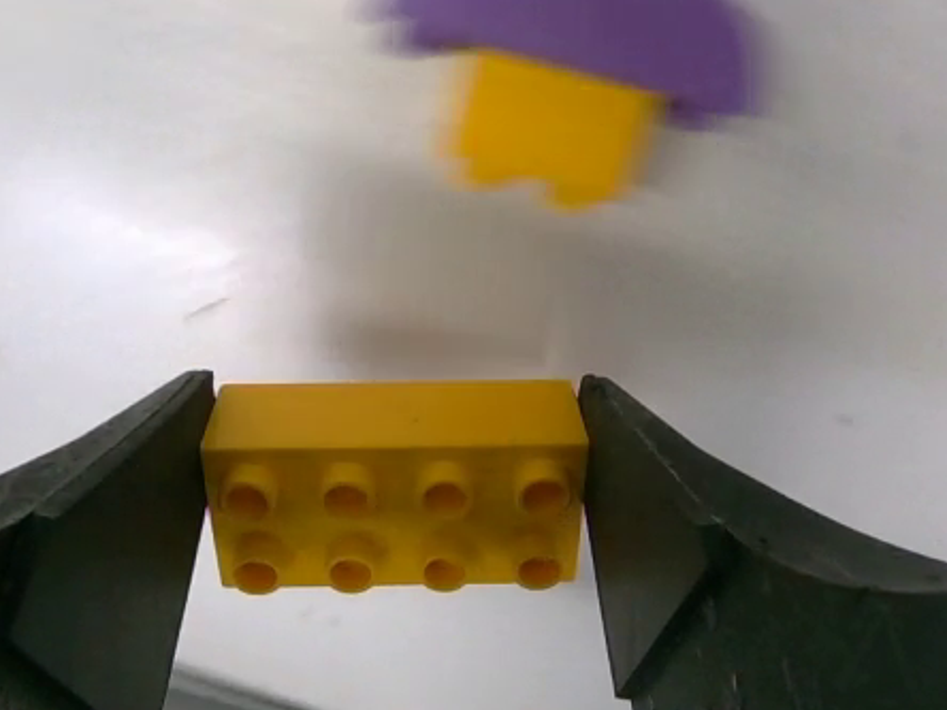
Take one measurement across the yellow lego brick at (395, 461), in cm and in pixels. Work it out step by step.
Actual size: about 3.4 cm
Edges: (394, 383), (397, 584)
Size in the image = sqrt((397 - 394)^2 + (584 - 383)^2) = 201 px
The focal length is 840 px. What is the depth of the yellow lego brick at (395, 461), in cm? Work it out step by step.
Distance from the camera = focal length * actual size / size in the image = 840 * 3.4 / 201 = 14.2 cm
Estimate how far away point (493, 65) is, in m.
0.135
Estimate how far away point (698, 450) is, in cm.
10.6
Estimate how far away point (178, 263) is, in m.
0.187
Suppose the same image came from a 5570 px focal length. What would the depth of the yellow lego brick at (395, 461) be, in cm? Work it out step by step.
Distance from the camera = focal length * actual size / size in the image = 5570 * 3.4 / 201 = 94.2 cm
